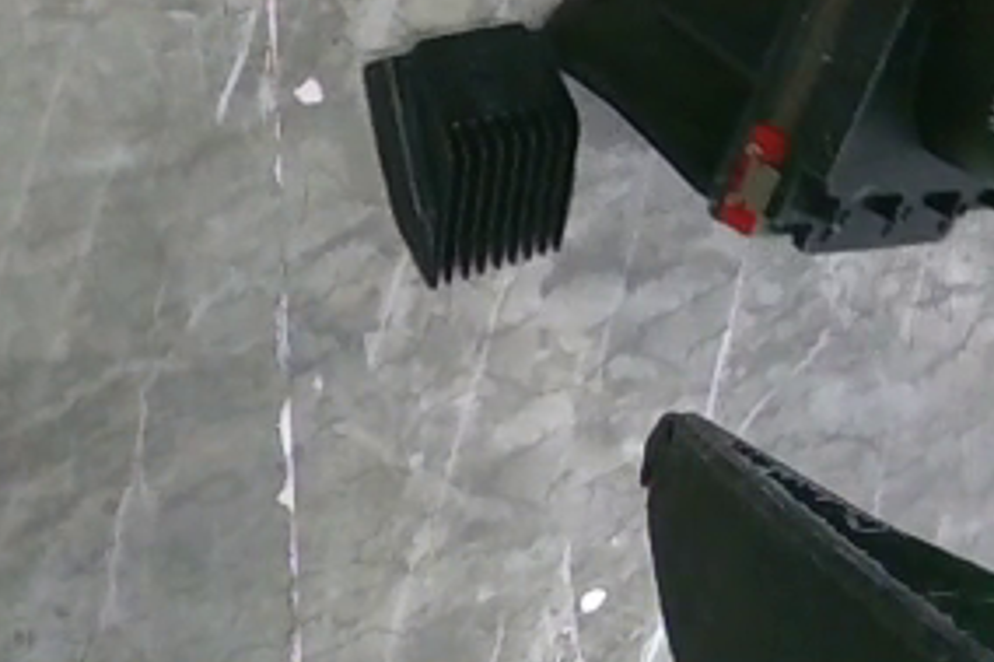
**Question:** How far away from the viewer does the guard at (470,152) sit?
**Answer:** Looks like 29.2 cm.

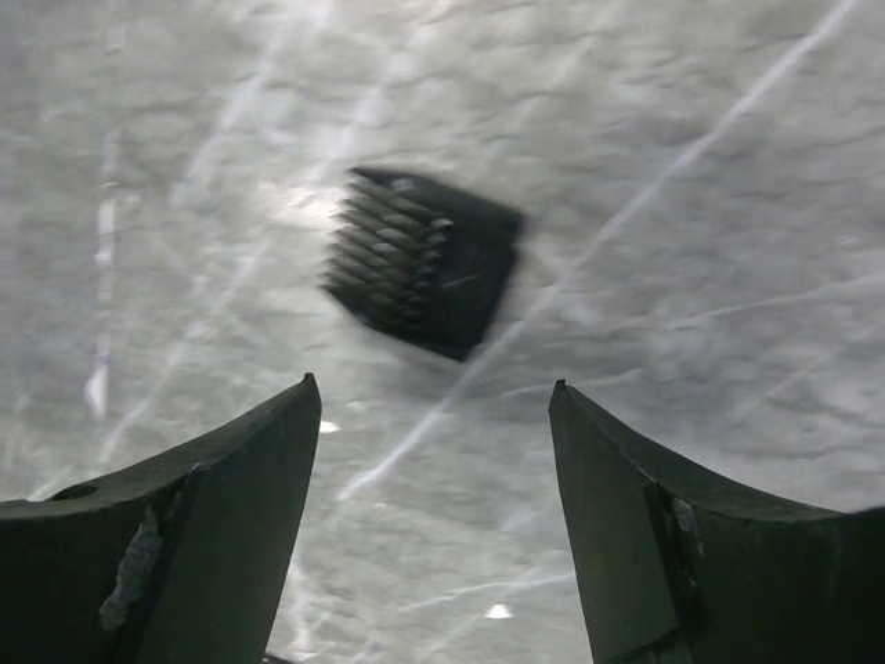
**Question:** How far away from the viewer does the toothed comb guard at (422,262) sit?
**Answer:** Looks like 15.8 cm.

